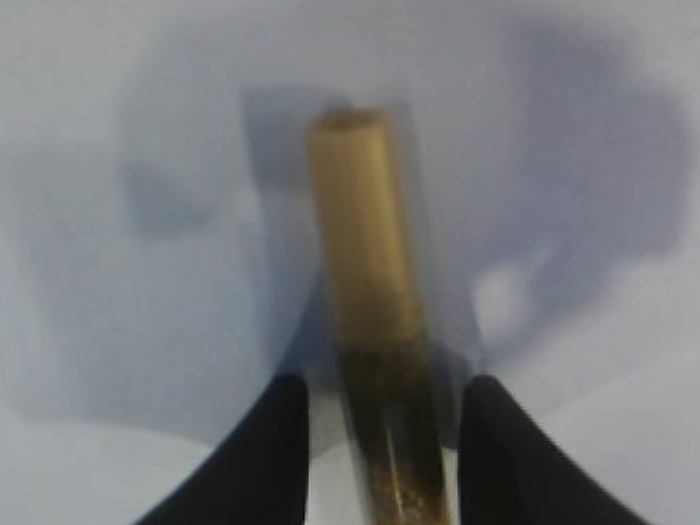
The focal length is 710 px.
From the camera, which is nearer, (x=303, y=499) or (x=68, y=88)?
(x=68, y=88)

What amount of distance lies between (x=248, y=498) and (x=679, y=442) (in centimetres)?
8.2

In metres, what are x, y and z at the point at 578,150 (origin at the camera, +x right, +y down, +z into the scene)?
(0.033, -0.016, 0.101)

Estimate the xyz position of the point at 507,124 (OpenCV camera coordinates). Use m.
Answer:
(0.022, -0.019, 0.099)

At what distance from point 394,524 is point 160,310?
0.051 m

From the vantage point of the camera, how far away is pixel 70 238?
0.102 meters

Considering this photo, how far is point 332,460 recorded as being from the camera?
0.122m

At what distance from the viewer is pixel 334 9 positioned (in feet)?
0.298

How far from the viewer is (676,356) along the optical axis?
0.118 meters

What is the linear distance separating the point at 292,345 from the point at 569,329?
4.5 cm

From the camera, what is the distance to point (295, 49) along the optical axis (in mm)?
93

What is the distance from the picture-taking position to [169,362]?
11.2cm

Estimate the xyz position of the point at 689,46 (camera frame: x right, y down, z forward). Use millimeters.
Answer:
(46, -30, 96)

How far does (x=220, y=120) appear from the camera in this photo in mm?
96

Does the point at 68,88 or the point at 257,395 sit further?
the point at 257,395

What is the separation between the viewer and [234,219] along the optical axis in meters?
0.102

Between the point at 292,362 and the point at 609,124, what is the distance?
60 mm

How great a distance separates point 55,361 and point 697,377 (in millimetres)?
104

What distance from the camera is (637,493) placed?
0.430ft

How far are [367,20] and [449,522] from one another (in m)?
0.082
